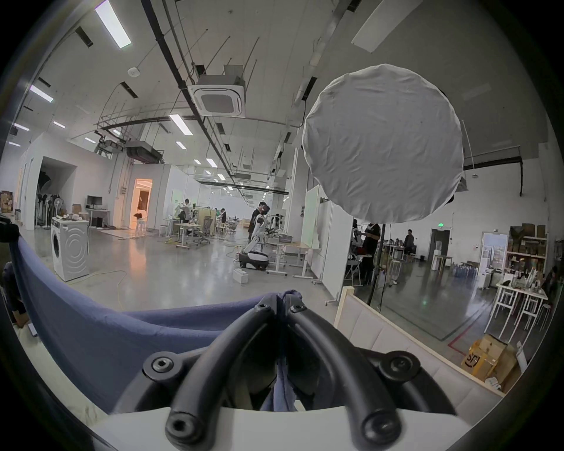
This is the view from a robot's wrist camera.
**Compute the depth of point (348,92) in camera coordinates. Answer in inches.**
20.9 in

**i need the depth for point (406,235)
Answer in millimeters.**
6581 mm

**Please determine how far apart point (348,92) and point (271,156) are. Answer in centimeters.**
753.6 cm

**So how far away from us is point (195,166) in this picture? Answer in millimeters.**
7017 mm

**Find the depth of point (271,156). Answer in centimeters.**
750.6 cm

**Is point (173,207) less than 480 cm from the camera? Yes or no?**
no

